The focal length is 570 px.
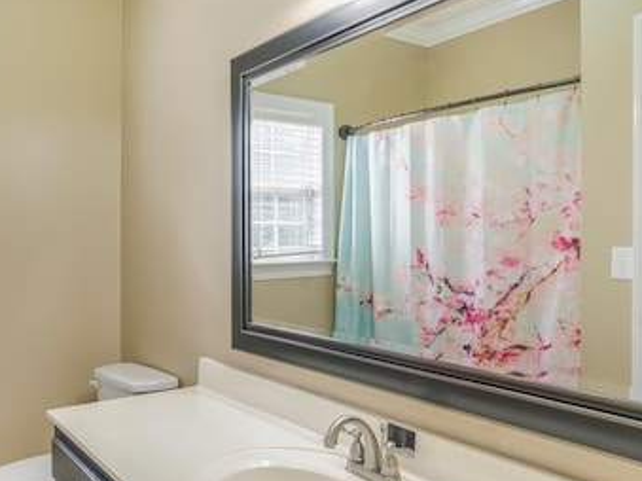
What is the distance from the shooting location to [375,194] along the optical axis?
150cm

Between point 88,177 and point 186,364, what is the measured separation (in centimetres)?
106

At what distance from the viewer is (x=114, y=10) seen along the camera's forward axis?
8.85 ft

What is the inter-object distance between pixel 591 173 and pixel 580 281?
19 cm

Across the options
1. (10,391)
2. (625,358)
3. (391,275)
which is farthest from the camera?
(10,391)

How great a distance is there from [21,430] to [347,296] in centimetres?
178

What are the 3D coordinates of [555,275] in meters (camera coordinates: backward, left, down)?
(-1.11, -0.43, 0.07)

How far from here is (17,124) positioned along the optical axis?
2.38 meters

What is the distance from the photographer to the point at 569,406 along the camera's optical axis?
3.35ft

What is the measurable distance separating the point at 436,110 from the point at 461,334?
1.66 feet

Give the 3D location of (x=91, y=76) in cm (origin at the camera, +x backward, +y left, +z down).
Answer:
(-262, 109, -77)

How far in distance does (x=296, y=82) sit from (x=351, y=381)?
871mm

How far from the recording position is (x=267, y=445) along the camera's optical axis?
143cm

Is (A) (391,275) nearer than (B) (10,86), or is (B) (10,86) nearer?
(A) (391,275)

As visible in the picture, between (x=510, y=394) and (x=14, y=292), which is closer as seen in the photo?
(x=510, y=394)

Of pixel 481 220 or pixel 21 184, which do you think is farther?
pixel 21 184

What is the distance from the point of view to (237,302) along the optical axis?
1.85 meters

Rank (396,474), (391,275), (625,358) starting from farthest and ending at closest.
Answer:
1. (391,275)
2. (396,474)
3. (625,358)

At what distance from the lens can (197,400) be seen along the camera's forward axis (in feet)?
5.99

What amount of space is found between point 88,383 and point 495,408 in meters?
2.06

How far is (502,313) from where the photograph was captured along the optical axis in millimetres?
1180

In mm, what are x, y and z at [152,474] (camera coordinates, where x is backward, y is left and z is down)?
(-1206, 378, 524)

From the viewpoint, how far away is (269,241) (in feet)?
5.81
